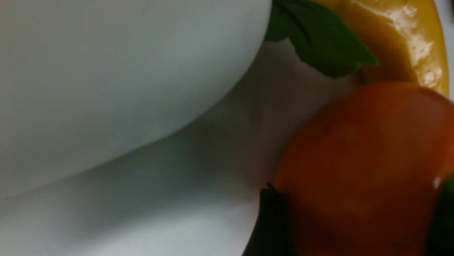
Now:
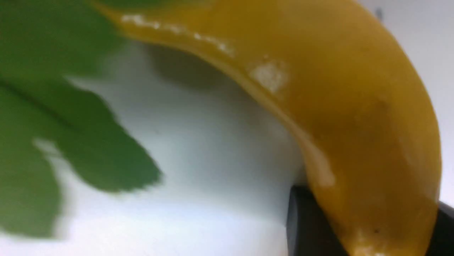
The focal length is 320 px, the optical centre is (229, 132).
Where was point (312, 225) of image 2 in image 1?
on the gripper
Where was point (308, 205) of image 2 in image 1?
on the gripper
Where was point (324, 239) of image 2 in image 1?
on the gripper
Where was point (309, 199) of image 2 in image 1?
on the gripper
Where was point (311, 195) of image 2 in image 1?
on the gripper
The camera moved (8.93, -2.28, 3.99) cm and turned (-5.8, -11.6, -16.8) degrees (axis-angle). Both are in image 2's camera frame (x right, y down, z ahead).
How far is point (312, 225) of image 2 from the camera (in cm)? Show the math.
Same point in image 1: it moves with the camera, so can't triangulate
Depth ≈ 8.8 cm
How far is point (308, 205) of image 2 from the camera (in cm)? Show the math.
Same point in image 1: it moves with the camera, so can't triangulate
Depth ≈ 9.9 cm
